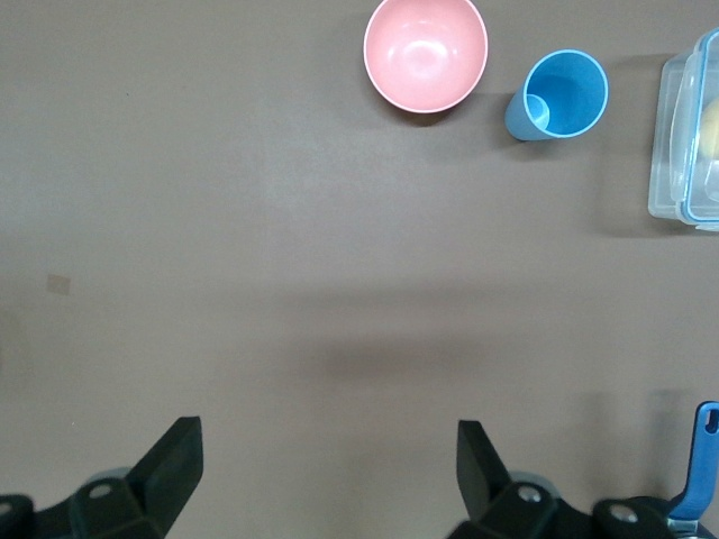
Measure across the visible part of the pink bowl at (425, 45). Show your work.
Physical size ≈ 13.5 cm
Opposite edges: (364, 56), (487, 56)
Apparent size = 487 − 364 = 123 px
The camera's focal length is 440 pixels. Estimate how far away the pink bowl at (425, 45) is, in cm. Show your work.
Depth = focal length × physical size / apparent size = 440 × 13.5 / 123 = 48.3 cm
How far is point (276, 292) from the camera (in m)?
0.561
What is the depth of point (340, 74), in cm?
52.6
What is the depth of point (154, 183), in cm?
54.6
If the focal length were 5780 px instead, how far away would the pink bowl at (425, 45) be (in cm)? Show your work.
Depth = focal length × physical size / apparent size = 5780 × 13.5 / 123 = 634.4 cm
